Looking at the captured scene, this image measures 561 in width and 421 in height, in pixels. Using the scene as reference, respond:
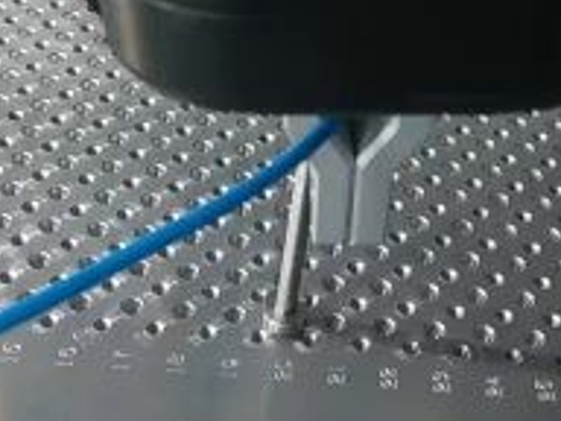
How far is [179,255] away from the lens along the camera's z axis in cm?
36.8

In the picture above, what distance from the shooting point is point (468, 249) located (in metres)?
0.39

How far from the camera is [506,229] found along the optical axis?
403 mm

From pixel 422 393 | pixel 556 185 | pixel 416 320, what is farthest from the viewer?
pixel 556 185

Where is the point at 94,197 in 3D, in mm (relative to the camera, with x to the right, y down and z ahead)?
(-81, -6, 389)

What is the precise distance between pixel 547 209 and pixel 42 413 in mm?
244

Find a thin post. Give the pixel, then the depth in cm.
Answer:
(287, 255), 32.2 cm

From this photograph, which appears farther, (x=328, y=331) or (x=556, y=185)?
(x=556, y=185)

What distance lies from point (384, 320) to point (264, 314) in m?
0.05

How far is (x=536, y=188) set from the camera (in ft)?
1.39

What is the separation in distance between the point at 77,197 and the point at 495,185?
193 millimetres

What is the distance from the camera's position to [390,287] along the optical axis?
369mm

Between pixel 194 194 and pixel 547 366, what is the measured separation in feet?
0.54

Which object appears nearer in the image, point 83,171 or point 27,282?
point 27,282

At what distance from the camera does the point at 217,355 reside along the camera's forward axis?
33.5 cm

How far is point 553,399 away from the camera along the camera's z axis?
0.34 m

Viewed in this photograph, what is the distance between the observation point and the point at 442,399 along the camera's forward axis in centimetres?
33.1

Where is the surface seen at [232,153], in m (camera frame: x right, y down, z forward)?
(-0.023, -0.027, 0.418)
